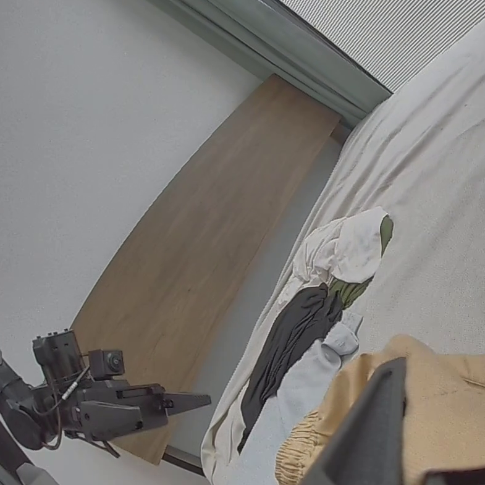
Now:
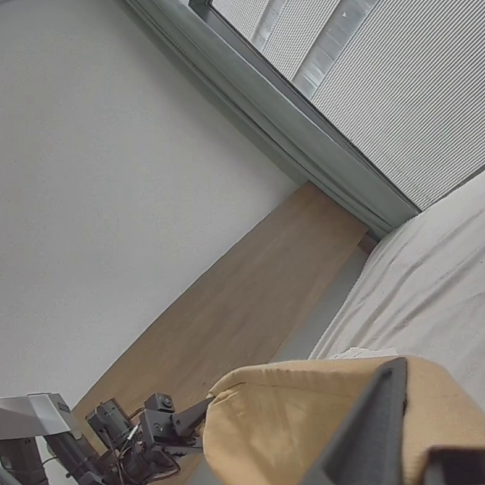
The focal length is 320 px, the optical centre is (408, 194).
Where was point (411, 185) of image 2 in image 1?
[383, 70]
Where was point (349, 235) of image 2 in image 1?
[322, 124]
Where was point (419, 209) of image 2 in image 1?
[393, 91]
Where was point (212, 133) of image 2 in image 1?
[166, 38]
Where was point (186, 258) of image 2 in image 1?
[153, 167]
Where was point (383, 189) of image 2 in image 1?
[355, 75]
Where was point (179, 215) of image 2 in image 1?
[141, 124]
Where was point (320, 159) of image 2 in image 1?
[283, 46]
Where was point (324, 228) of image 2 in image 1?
[295, 120]
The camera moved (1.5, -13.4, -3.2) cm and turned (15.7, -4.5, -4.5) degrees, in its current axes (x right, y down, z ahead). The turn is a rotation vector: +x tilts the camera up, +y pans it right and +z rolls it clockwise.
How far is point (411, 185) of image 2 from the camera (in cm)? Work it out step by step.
In image 1: (383, 70)
Lens distortion: too large to triangulate
Depth by eye: about 150.6 cm
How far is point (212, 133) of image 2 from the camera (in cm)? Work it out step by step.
In image 1: (166, 38)
Lens distortion: too large to triangulate
Depth by eye: about 142.0 cm
